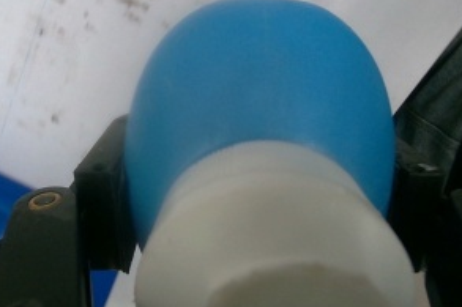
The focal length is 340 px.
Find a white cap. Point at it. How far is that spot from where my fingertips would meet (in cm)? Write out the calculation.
Where the fingertips would meet: pixel (237, 147), depth: about 11.4 cm
White cap: pixel (273, 241), depth: about 4.9 cm
Ahead = object depth - fingertip depth = 4.9 - 11.4 = -6.5 cm
Right of the fingertips: about 0.0 cm
Down from the fingertips: about 0.9 cm
Total distance = sqrt(ahead^2 + right^2 + down^2) = sqrt((-6.5)^2 + 0.0^2 + 0.9^2) = 6.6 cm
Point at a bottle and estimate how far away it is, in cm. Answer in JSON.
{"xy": [260, 139], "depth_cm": 7.0}
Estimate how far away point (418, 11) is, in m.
0.263
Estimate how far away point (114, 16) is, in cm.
27.5
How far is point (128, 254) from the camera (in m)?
0.084
